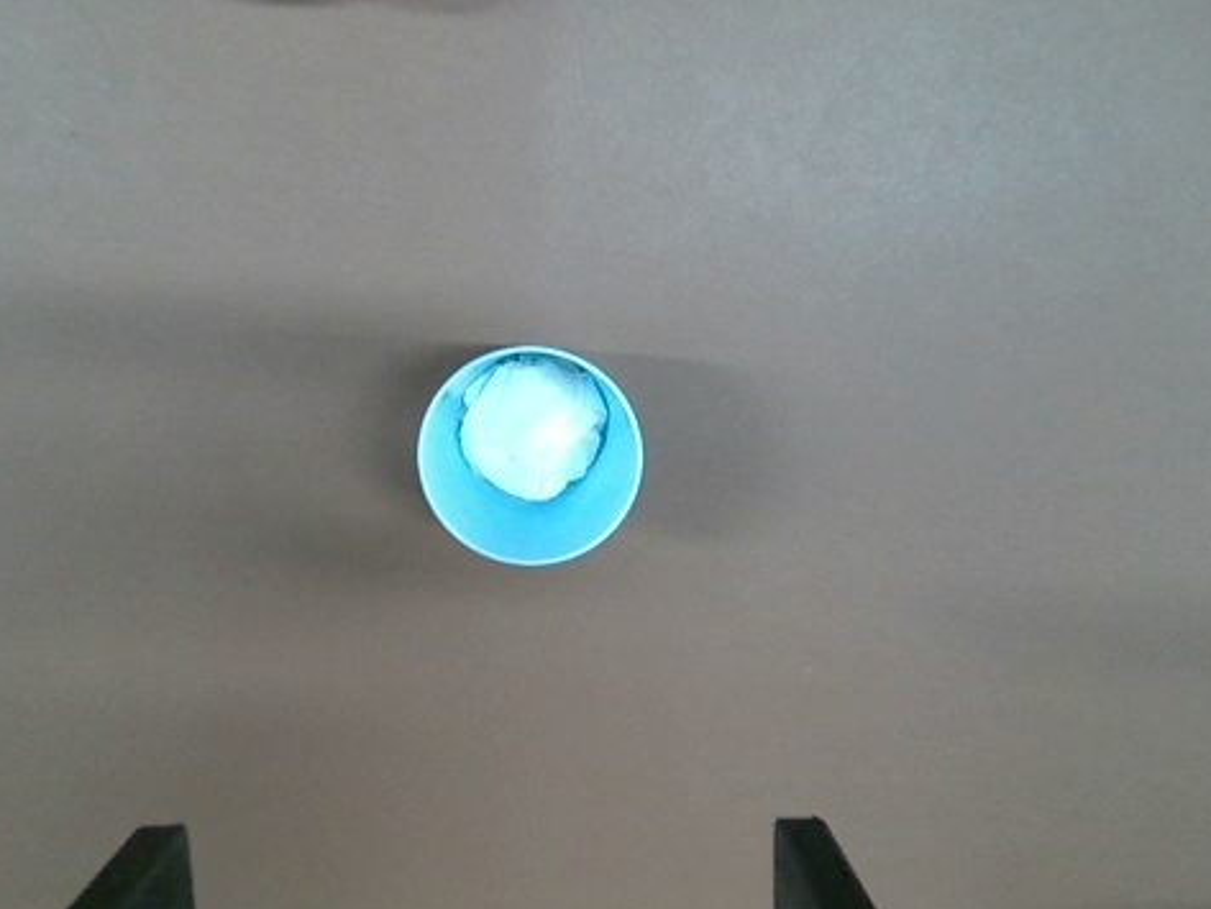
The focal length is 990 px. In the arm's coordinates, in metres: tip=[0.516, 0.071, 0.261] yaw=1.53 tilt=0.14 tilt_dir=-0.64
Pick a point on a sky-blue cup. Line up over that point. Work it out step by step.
Sky-blue cup: at (508, 531)
Spot straight below the gripper: (565, 485)
Error right in the image ≈ -0.020 m
Error up in the image ≈ -0.013 m
Image right, in the arm's axes = (cos(yaw), sin(yaw)) = (cos(1.53), sin(1.53)) = (0.041, 0.999)
Image up, in the arm's axes = (-sin(yaw), cos(yaw)) = (-0.999, 0.041)
Move = error right × image right + error up × image up = -0.020 × (0.041, 0.999) + (-0.013) × (-0.999, 0.041) = (0.012, -0.021) m
New position = tip + move = (0.516, 0.071) + (0.012, -0.021) = (0.528, 0.050) m
Distance to move = √(0.012² + (-0.021)²) = 0.024 m
Already lined up (within 0.02 m)? 0.024 ≥ 0.02, so no
